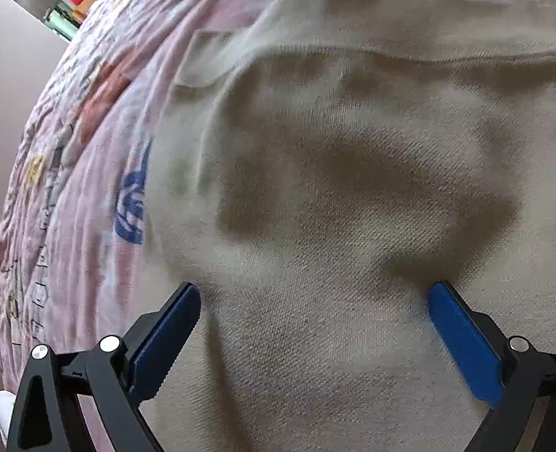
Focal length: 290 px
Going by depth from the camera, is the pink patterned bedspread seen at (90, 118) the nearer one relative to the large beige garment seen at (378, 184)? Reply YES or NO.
NO
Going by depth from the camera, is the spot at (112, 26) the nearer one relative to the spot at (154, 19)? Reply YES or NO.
NO
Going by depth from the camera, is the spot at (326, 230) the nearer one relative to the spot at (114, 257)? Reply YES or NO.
YES
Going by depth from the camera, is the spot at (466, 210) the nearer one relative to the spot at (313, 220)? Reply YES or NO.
YES
